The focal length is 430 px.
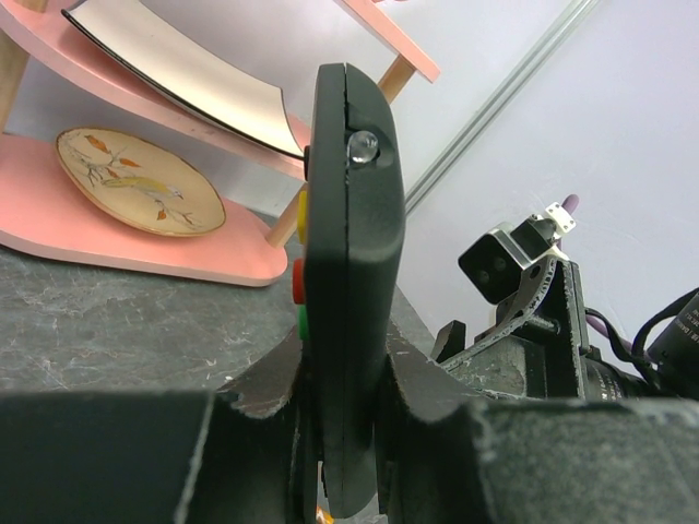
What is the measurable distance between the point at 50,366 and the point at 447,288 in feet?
2.34

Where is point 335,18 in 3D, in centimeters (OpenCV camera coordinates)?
(-3.0, -36.3, 62.9)

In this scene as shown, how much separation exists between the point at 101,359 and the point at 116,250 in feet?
0.39

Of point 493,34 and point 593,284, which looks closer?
point 593,284

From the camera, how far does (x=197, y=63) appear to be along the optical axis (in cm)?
46.2

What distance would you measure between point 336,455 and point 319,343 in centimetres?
3.9

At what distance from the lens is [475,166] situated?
0.91 meters

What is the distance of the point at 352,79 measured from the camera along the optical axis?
8.8cm

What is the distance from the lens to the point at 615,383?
22.0 centimetres

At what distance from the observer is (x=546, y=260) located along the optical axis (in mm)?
207

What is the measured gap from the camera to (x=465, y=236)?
896 millimetres

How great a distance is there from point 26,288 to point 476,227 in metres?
0.75

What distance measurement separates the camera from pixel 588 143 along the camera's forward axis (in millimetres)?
772

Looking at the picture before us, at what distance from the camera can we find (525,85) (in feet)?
2.85

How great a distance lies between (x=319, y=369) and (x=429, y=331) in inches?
33.58

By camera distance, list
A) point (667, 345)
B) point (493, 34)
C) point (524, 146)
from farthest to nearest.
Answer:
1. point (524, 146)
2. point (493, 34)
3. point (667, 345)

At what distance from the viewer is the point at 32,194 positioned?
414mm

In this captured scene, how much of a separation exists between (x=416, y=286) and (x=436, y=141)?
317 millimetres

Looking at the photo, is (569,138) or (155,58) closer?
(155,58)

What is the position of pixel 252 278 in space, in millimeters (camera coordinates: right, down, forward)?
(-135, 21, 560)

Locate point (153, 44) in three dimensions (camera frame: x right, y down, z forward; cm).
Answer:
(-20.1, -21.6, 41.9)

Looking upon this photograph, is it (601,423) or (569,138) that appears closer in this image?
(601,423)

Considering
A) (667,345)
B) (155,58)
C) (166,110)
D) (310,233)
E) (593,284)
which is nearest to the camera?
(310,233)
